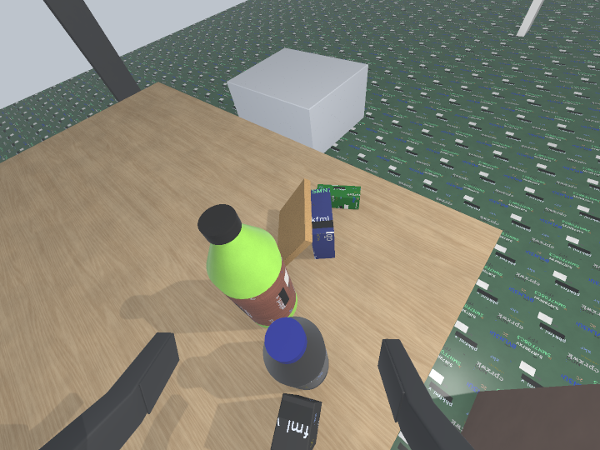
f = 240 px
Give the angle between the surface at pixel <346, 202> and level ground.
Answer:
approximately 90 degrees
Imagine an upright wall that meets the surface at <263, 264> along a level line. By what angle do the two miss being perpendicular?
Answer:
approximately 61 degrees
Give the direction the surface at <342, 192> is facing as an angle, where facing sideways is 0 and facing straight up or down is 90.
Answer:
approximately 89 degrees
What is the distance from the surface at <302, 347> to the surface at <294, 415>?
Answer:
approximately 6 cm
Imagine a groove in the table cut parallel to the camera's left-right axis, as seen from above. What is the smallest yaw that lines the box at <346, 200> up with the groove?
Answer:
approximately 12 degrees
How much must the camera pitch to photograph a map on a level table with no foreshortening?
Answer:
approximately 36 degrees
